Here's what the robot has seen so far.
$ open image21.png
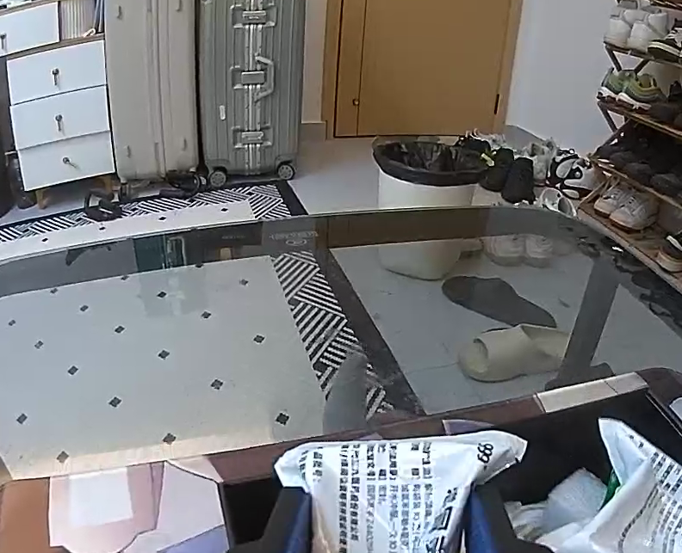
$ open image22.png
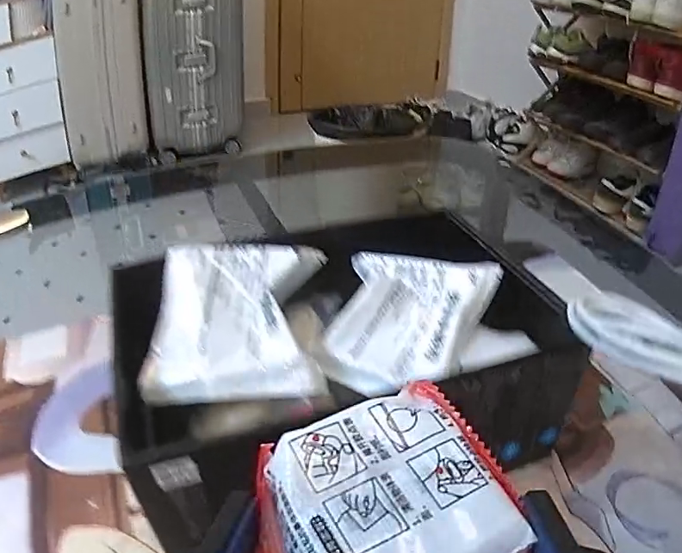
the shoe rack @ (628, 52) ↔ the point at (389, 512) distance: 173 centimetres
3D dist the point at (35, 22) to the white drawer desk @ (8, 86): 23 centimetres
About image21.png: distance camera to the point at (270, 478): 15 centimetres
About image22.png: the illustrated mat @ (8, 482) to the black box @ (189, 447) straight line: 14 centimetres
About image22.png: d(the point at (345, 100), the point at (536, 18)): 98 centimetres
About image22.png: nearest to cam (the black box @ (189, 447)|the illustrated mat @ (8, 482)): the black box
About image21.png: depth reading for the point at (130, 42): 147 centimetres
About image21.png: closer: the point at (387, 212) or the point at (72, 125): the point at (387, 212)
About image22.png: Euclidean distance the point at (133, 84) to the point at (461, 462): 185 centimetres
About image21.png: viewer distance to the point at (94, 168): 166 centimetres
